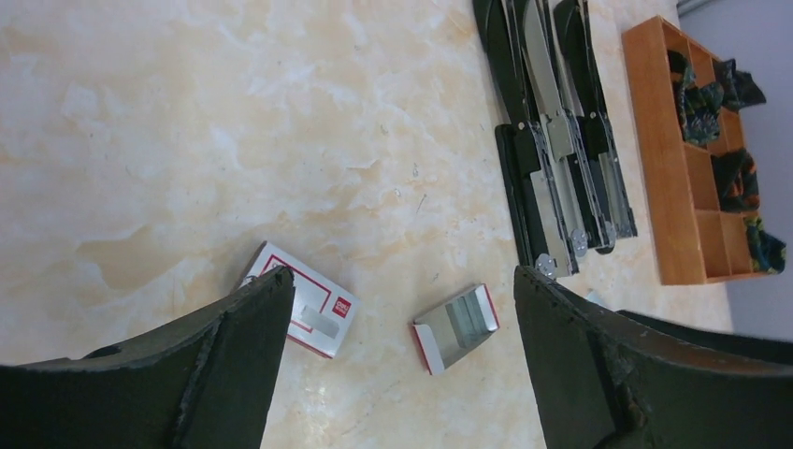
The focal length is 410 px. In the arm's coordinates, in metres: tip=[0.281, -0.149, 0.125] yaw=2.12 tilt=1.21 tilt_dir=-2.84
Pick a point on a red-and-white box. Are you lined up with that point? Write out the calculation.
Red-and-white box: at (325, 304)
Spot straight below the gripper: (307, 297)
Gap right in the picture ≈ 0.012 m
Gap up in the picture ≈ -0.004 m
Picture right, in the arm's axes = (cos(yaw), sin(yaw)) = (cos(2.12), sin(2.12)) = (-0.522, 0.853)
Picture up, in the arm's axes = (-sin(yaw), cos(yaw)) = (-0.853, -0.522)
Move = gap right * picture right + gap up * picture up = 0.012 * (-0.522, 0.853) + (-0.004) * (-0.853, -0.522) = (-0.003, 0.012) m
Target = tip + move = (0.281, -0.149) + (-0.003, 0.012) = (0.278, -0.137) m
Distance to move = sqrt((-0.003)^2 + 0.012^2) = 0.012 m
Lined up (within 0.02 m)? 0.012 < 0.02, so yes
